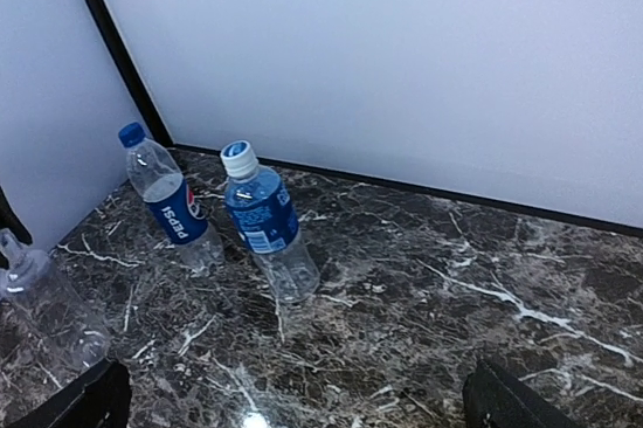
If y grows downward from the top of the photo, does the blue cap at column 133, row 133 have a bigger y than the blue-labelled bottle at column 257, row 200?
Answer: no
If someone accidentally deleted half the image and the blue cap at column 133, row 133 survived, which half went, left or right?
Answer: right
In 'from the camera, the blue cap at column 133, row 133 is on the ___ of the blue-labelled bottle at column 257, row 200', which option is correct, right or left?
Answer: left
